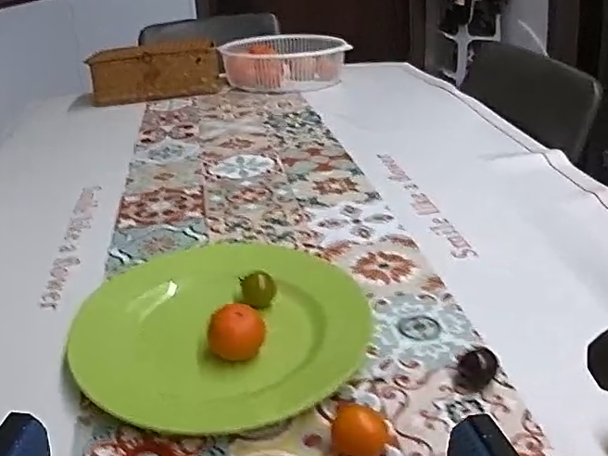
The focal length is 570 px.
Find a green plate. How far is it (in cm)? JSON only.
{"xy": [154, 379], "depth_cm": 38.1}
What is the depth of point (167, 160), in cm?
77.1
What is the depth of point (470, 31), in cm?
201.5
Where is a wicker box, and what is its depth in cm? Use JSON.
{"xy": [154, 70], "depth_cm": 105.9}
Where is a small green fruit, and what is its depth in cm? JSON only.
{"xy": [258, 288], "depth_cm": 43.6}
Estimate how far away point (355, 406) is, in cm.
31.7
